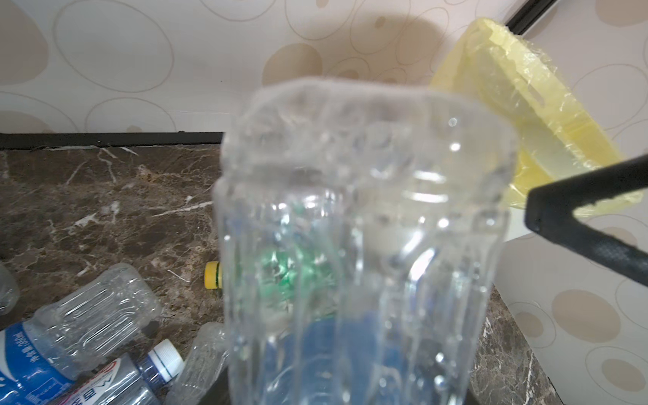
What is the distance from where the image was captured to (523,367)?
0.484 m

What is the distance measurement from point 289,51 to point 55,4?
0.801 ft

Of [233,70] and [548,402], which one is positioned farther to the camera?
[548,402]

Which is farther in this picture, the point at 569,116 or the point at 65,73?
the point at 569,116

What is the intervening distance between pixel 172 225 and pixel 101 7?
0.220m

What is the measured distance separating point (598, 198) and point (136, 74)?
442 mm

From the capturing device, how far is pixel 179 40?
322mm

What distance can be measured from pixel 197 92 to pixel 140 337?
0.304m

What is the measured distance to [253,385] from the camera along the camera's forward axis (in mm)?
64

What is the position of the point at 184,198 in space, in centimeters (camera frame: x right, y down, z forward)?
(-18.7, -0.4, 35.6)

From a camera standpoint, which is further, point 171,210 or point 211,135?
point 211,135

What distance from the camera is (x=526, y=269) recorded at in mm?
575

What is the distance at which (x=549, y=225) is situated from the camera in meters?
0.094

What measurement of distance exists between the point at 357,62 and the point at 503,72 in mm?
284

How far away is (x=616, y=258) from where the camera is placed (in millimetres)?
89

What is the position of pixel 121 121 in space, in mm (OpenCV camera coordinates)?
(-281, -105, 374)

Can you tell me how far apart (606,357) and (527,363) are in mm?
157

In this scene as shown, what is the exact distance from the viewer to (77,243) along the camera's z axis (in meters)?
0.286

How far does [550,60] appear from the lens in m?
0.491

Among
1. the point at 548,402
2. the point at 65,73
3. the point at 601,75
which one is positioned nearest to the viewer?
the point at 65,73

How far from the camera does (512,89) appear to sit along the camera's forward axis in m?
0.223

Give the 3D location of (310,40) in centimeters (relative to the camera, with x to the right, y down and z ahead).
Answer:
(-1.9, -22.7, 39.2)

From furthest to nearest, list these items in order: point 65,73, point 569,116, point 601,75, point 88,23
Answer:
point 601,75 > point 569,116 > point 65,73 > point 88,23
